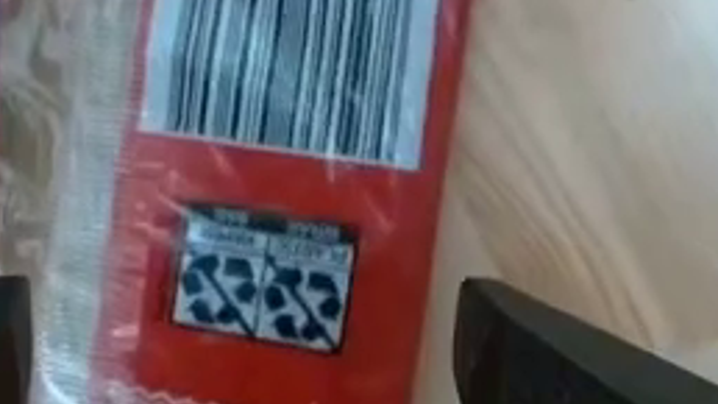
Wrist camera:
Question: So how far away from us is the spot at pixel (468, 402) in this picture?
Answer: I'd estimate 0.107 meters.

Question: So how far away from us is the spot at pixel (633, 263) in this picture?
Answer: I'd estimate 0.134 meters.

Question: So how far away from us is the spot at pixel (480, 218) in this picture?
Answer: I'd estimate 0.139 meters.

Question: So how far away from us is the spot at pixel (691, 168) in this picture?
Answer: I'd estimate 0.133 meters.

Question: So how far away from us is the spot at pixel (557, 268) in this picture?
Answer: I'd estimate 0.136 meters.

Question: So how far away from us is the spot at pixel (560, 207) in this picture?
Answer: I'd estimate 0.137 meters.

